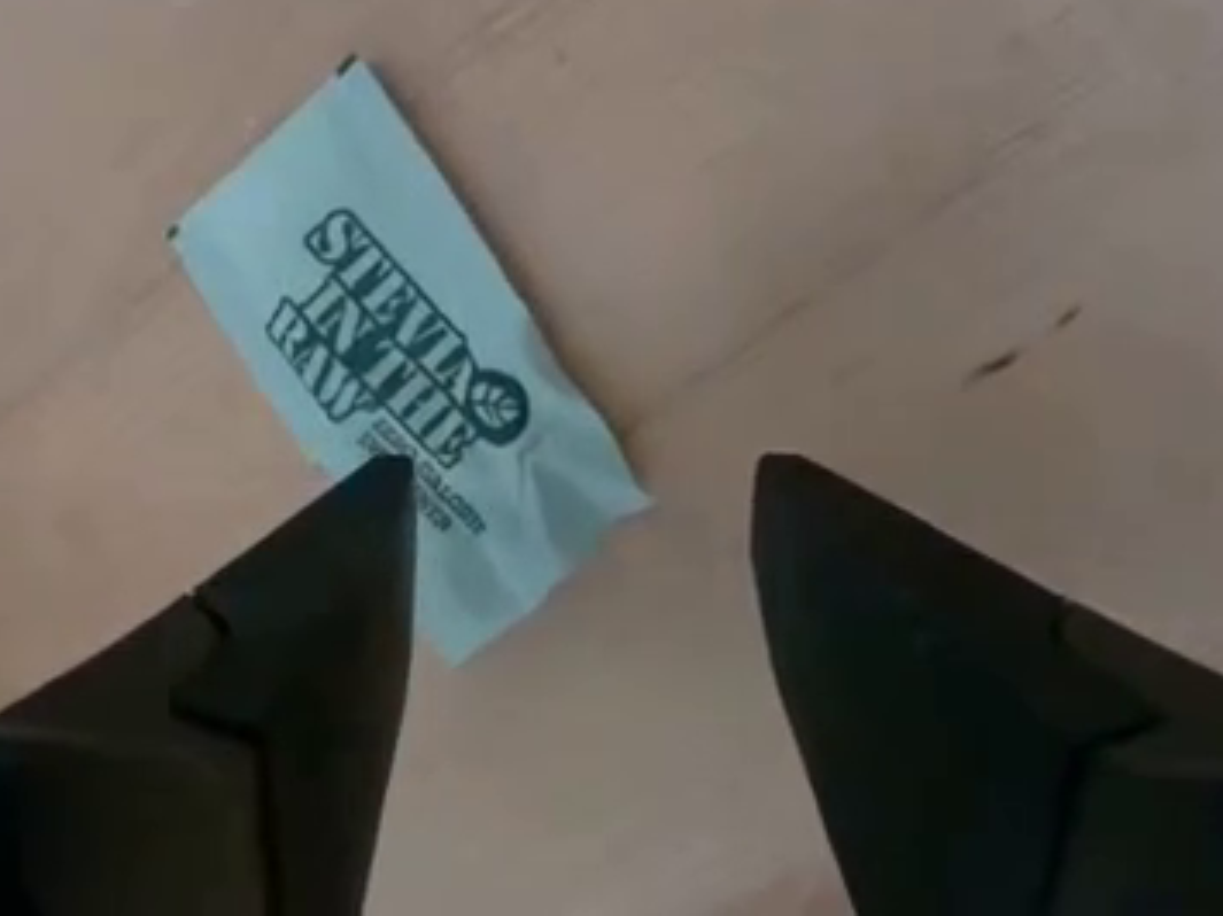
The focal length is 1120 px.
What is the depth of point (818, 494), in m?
0.09
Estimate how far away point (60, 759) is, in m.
0.04
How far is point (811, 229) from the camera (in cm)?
11.9
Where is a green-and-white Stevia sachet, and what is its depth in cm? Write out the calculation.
Position in the image: (342, 266)
Endpoints: (261, 147), (553, 585)
Apparent span = sqrt((553 - 261)^2 + (585 - 147)^2) = 526 px
Physical span: about 6.2 cm
Distance = focal length * physical span / apparent span = 1120 * 6.2 / 526 = 13.2 cm
